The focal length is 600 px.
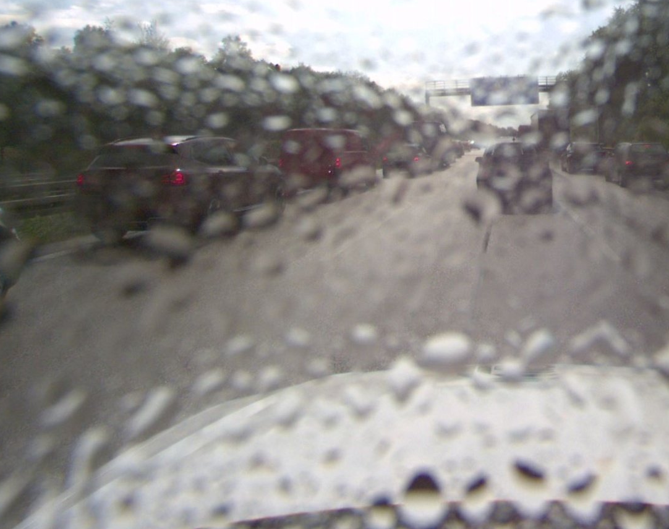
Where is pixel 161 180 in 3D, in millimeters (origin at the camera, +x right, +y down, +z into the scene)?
(-2420, -1278, 9778)

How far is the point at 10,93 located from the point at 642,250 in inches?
2921

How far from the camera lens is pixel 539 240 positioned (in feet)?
28.3

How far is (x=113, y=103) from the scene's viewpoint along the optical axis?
272 ft

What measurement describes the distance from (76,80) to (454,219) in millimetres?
85221

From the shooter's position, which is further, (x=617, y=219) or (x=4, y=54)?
(x=4, y=54)

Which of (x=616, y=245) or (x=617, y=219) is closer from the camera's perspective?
(x=616, y=245)

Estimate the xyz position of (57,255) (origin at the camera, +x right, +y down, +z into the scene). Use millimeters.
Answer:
(-3613, -234, 9753)

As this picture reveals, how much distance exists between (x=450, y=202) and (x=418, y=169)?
35.9 ft

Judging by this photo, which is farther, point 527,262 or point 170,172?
point 170,172

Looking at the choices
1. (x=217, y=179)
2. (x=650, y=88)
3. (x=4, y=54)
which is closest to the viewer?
(x=217, y=179)

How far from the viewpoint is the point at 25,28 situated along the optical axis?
84.5 metres

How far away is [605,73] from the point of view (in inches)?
2679

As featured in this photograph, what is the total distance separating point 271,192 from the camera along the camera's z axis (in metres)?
12.8

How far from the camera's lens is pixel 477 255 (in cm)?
785

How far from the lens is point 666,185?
1630 centimetres

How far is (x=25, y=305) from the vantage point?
682 cm

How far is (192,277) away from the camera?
7661mm

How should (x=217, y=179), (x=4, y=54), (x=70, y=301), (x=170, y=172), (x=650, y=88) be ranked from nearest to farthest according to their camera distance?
(x=70, y=301) < (x=170, y=172) < (x=217, y=179) < (x=650, y=88) < (x=4, y=54)

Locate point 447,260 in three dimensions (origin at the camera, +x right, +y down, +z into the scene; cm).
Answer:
(145, -2, 763)

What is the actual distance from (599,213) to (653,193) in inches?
189

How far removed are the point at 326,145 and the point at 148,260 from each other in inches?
348

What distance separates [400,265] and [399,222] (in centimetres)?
406
